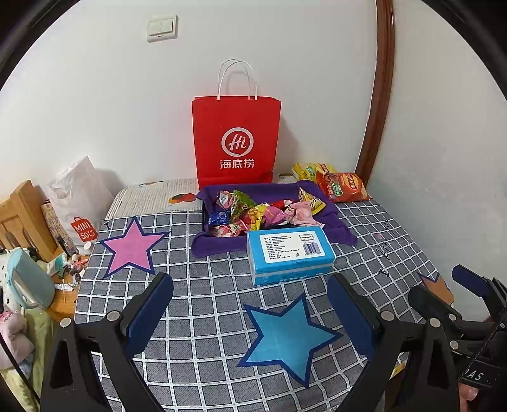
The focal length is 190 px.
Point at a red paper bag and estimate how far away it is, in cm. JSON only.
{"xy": [234, 129], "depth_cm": 45.6}
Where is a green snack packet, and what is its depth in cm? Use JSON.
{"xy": [241, 202], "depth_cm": 41.8}
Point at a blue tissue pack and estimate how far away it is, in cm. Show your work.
Pixel: (289, 254)
Edges: (287, 227), (294, 279)
Span in the image = sqrt((294 - 287)**2 + (279 - 227)**2) = 52 px
True span ~ 10.0 cm
Distance from the camera = focal length * true span / span in the image = 190 * 10.0 / 52 = 36.5 cm
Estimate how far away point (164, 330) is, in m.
0.257
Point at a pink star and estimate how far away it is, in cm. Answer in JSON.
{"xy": [131, 248], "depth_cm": 38.2}
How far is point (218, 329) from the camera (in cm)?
27.2
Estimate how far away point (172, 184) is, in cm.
59.7
